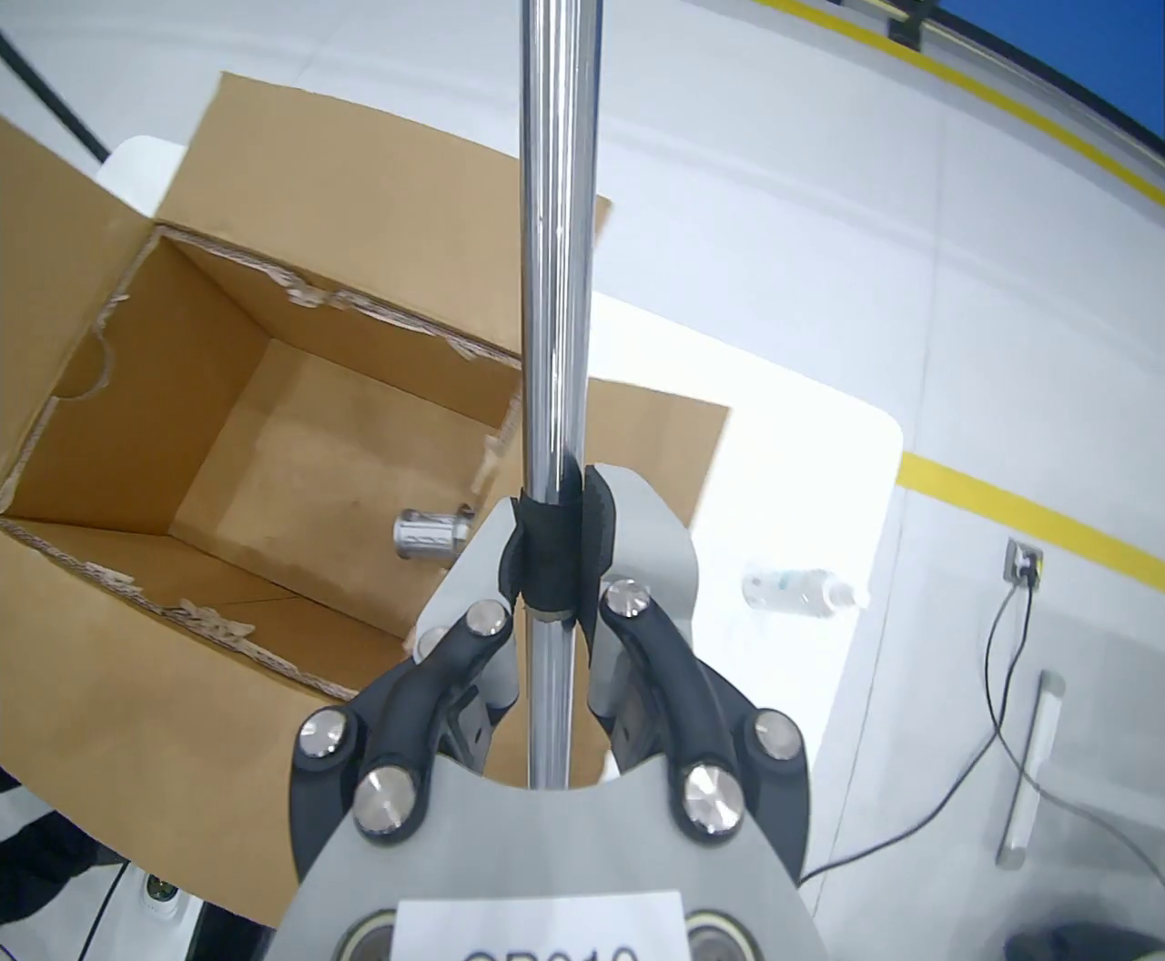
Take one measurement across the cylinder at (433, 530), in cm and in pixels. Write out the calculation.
Physical span ≈ 4.0 cm
Edge pixels: (433, 560), (434, 512)
Apparent span = √((434 - 433)² + (560 - 512)²) = 48 px
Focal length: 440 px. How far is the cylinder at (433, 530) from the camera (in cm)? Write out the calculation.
Depth = focal length · physical span / apparent span = 440 · 4.0 / 48 = 36.7 cm
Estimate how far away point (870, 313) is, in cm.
120.8
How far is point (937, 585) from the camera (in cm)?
106.0
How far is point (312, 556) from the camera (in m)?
0.41
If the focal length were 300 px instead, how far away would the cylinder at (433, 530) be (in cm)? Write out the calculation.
Depth = focal length · physical span / apparent span = 300 · 4.0 / 48 = 25.0 cm
